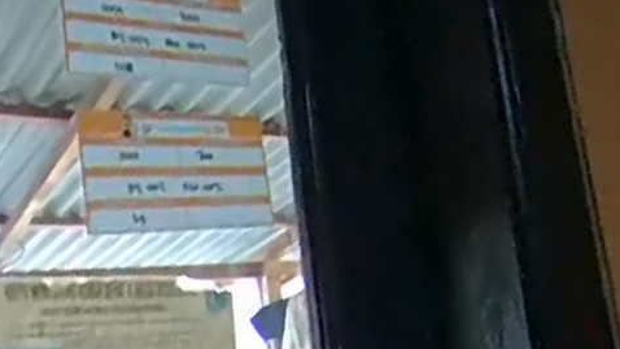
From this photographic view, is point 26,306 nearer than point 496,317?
Yes

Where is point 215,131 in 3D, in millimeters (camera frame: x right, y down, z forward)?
(-48, -22, 448)

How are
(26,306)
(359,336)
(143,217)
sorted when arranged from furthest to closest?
(359,336)
(143,217)
(26,306)

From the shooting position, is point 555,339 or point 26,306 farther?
point 555,339

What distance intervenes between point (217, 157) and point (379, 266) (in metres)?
0.11

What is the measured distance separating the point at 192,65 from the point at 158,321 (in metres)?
0.13

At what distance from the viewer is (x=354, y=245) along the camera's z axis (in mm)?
493

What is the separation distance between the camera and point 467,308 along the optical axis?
0.45m

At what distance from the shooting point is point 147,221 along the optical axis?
0.42 m

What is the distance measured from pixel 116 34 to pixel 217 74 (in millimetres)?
56

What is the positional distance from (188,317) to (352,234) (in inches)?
4.49

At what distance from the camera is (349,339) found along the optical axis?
19.49 inches

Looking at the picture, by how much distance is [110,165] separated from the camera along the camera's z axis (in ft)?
1.37

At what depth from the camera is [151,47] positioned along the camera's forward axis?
44.8 centimetres

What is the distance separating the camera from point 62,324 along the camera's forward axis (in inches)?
15.08

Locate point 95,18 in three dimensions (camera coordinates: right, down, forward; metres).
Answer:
(-0.106, -0.077, 0.432)

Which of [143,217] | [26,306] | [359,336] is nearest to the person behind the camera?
[26,306]

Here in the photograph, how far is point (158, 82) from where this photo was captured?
0.44 m

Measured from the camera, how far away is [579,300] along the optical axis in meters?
0.44

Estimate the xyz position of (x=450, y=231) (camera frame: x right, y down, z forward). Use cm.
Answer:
(7.1, 2.9, 43.7)

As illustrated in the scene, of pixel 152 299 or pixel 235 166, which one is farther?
pixel 235 166

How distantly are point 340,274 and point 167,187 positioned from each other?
0.419 feet

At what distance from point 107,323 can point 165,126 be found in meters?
0.10
